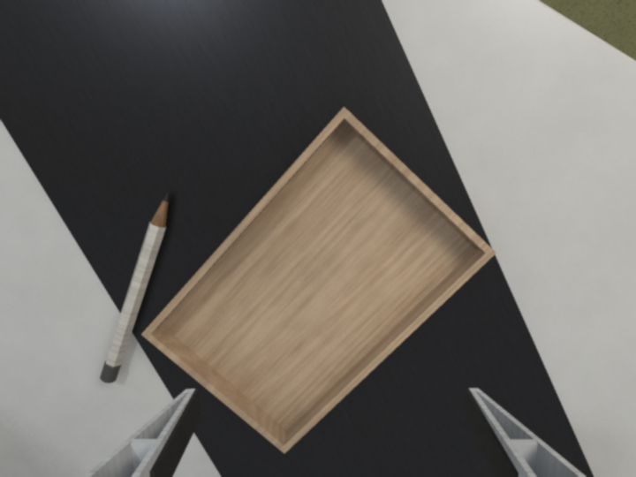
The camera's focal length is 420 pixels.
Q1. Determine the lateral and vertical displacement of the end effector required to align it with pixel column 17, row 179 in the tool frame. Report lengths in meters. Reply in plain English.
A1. To line the gripper up with pixel column 17, row 179, it should move 0.190 meters left and 0.065 meters up.

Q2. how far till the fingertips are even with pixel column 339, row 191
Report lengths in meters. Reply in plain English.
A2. Depth-wise, along the approach, pixel column 339, row 191 lies in front of the fingers by 0.120 meters.

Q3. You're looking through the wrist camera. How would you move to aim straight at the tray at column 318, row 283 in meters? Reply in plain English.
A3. To point right at the tray at column 318, row 283, I need to shift 0.007 meters left and 0.003 meters up.

